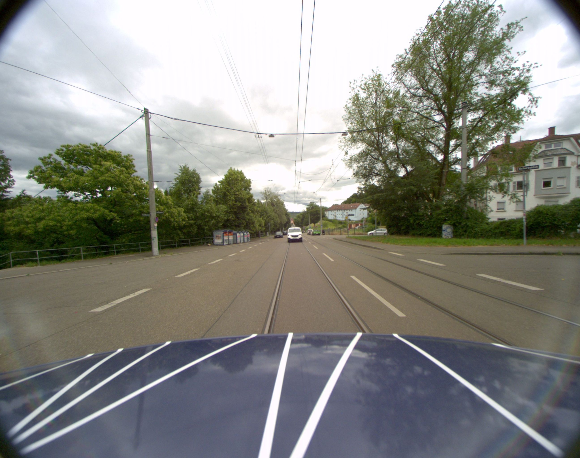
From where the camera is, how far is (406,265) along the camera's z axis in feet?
28.0

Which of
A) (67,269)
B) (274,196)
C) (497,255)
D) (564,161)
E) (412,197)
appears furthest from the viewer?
(274,196)

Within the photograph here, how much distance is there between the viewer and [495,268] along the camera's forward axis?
7399 mm

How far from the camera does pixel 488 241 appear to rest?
12903 mm

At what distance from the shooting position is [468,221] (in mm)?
15775

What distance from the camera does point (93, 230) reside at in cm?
1770

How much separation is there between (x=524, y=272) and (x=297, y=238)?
19.4 metres

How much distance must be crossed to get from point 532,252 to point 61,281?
21.0 m

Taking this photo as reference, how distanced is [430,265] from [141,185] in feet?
66.6

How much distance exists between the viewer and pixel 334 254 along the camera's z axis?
12.9 metres

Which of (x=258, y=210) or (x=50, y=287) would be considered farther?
(x=258, y=210)

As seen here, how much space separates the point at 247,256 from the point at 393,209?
591 inches

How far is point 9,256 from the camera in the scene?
13170mm

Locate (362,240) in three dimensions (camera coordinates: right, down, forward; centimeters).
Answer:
(771, 97, 2189)

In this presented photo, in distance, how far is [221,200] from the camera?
1251 inches

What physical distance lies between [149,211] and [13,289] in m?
9.97

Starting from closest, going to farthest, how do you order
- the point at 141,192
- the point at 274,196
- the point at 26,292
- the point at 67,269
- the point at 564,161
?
the point at 26,292 → the point at 67,269 → the point at 141,192 → the point at 564,161 → the point at 274,196

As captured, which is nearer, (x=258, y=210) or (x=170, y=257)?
(x=170, y=257)

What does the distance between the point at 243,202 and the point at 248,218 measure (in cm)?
328

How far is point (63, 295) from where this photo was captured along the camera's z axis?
626 centimetres

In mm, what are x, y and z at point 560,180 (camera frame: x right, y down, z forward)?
(39950, -7526, 30168)

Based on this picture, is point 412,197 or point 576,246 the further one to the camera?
point 412,197

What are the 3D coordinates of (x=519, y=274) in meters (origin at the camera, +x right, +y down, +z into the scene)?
(7.16, 1.37, 6.37)
